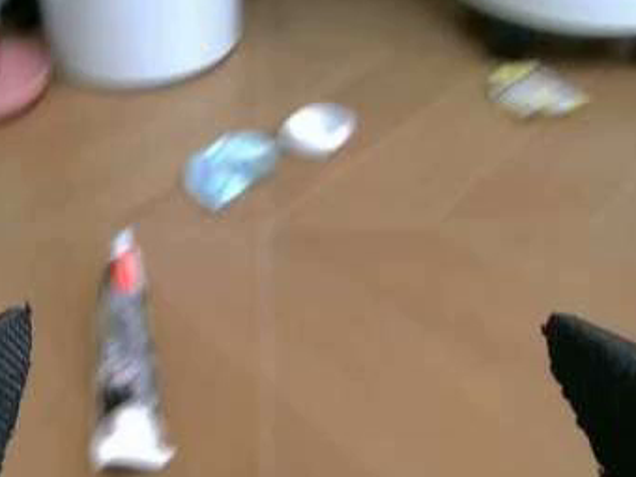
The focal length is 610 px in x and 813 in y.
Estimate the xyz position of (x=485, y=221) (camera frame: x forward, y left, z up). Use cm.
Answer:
(77.1, -19.8, 1.3)

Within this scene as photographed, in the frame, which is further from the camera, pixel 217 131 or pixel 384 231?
pixel 217 131

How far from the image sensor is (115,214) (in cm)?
74.5

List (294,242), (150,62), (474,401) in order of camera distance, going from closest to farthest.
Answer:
(474,401), (294,242), (150,62)

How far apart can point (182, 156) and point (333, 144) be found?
0.212 meters

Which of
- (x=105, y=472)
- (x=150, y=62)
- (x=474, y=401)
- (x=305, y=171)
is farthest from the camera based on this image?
(x=150, y=62)

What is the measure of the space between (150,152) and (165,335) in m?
0.311

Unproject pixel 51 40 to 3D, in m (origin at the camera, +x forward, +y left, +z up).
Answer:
(1.014, 0.462, 0.260)

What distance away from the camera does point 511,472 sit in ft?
1.723

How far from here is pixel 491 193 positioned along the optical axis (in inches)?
32.08

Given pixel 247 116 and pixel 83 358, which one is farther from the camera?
pixel 247 116

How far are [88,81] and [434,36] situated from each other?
617 mm

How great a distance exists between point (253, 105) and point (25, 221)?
38.0cm

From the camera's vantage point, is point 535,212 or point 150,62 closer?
point 535,212

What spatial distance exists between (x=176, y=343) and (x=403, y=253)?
0.276 metres

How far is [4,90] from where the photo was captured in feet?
3.062

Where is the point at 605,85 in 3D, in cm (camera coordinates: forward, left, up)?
(103.9, -44.2, 17.6)

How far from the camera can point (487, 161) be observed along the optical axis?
868 mm

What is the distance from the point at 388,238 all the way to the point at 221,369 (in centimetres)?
25.4

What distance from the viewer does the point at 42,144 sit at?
0.854 meters

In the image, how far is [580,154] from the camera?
2.906 feet

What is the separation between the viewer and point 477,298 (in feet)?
2.209

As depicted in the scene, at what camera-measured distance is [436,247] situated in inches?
28.80
